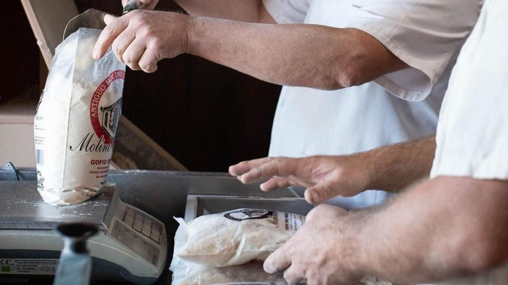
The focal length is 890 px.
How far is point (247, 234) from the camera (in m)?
1.185
